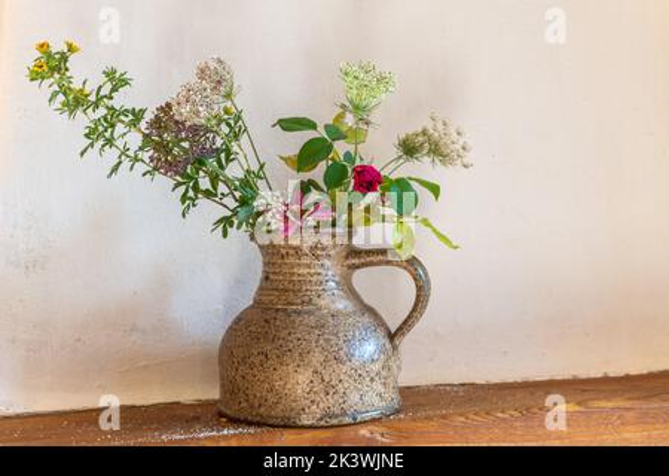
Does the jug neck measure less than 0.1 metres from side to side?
yes

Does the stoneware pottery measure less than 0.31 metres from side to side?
yes

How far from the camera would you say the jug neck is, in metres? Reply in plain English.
Maybe 1.19 metres.

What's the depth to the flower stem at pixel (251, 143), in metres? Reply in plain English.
Around 1.23 metres.

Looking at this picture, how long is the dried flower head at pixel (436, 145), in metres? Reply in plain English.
Around 0.07 metres, longest side.

